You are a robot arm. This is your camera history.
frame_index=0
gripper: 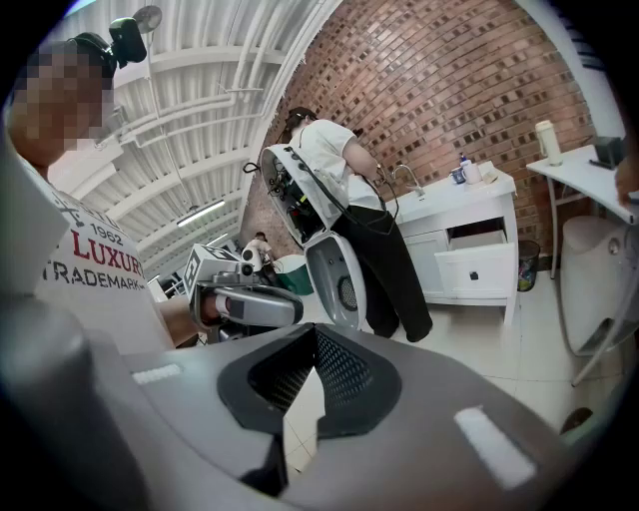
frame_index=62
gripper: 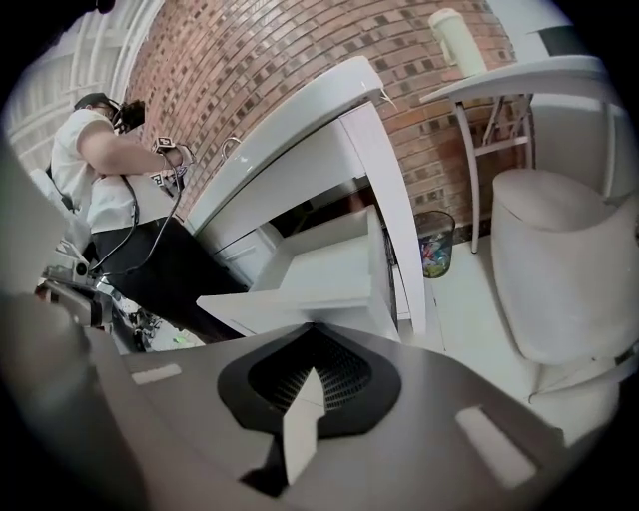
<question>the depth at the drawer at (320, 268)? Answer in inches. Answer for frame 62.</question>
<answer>12.5 inches from the camera.</answer>
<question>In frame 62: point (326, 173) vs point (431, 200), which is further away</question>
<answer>Farther: point (431, 200)</answer>
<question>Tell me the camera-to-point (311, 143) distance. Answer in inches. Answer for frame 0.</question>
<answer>Close to 23.3 inches.</answer>
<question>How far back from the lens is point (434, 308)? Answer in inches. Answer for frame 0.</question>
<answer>35.3 inches, roughly.</answer>
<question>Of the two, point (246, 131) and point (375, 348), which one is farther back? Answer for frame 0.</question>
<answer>I think point (246, 131).</answer>
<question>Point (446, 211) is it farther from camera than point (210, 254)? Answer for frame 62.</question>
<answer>Yes.</answer>
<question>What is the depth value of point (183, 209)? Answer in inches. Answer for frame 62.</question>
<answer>45.2 inches, roughly.</answer>
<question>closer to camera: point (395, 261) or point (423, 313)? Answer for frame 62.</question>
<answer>Point (395, 261), I think.</answer>
